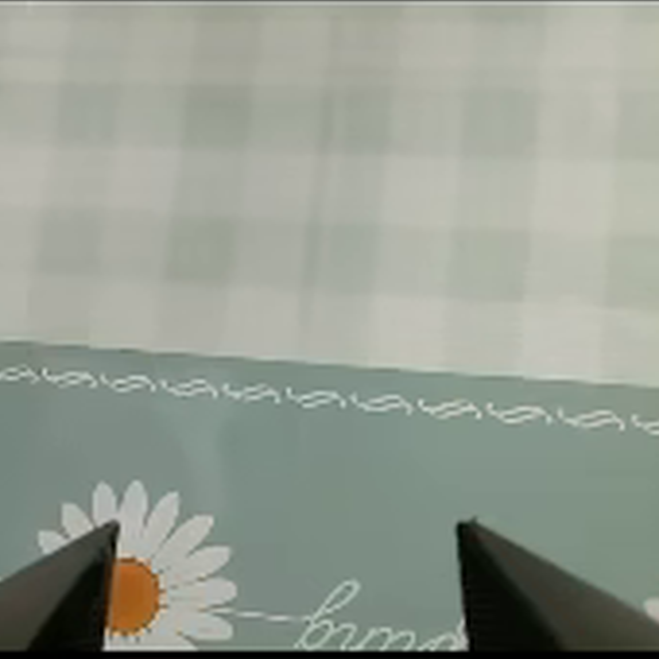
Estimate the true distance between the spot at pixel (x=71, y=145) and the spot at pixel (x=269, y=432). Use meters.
around 0.212 meters

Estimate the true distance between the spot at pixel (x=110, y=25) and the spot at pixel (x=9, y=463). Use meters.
around 0.268 meters

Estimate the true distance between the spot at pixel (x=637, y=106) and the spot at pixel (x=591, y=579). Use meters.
around 0.248 meters

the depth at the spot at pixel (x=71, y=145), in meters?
around 0.529 meters

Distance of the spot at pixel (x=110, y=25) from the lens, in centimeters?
around 54.0 centimeters

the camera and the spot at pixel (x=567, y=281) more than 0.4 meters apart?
yep

